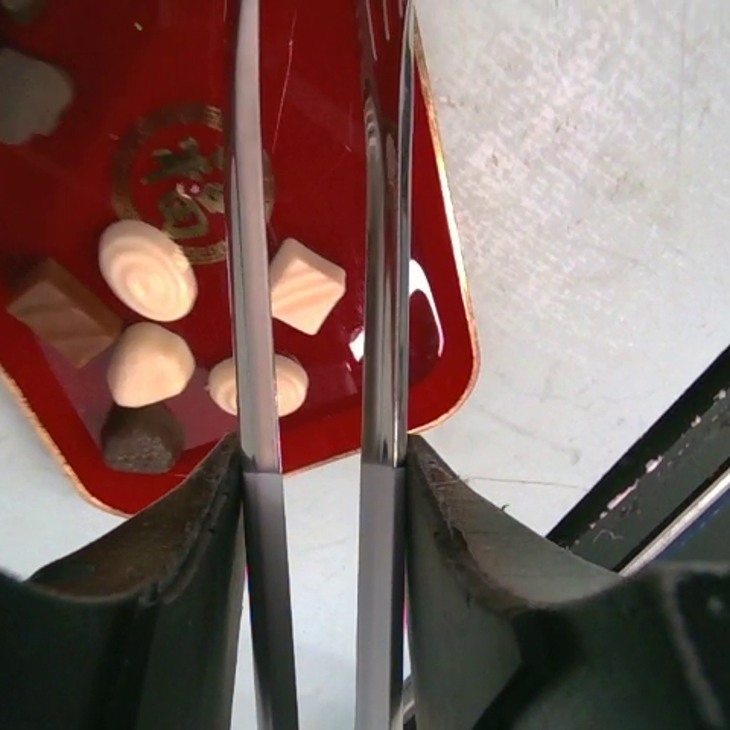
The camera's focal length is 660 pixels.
**Question:** For my lab report, what is the width of the brown block at column 66, row 315 (metres)?
**Answer:** about 0.023 m

**Question:** How far is the brown block at column 66, row 315 to the mid-table red tray at column 3, row 206 (metres)?
**Answer:** about 0.041 m

